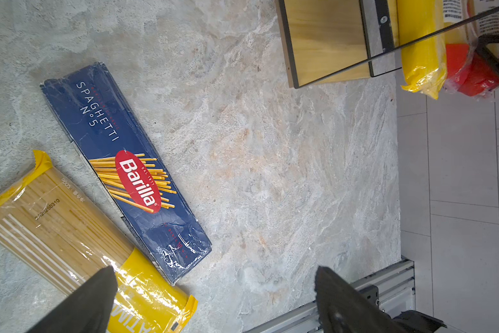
The alignment correction needed for the Barilla box at x=90, y=106 in the end effector's frame is 15 cm to the left and 2 cm up.
The remaining forward travel before the fingers are even with the Barilla box at x=90, y=106 is 18 cm.
